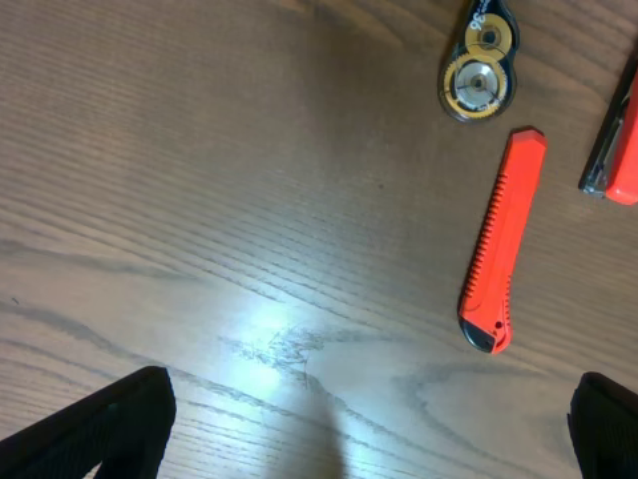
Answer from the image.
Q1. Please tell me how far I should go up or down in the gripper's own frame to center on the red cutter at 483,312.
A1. 9.5 centimetres down

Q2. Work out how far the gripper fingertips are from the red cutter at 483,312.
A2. 20.3 centimetres

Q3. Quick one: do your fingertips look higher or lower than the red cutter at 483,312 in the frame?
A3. lower

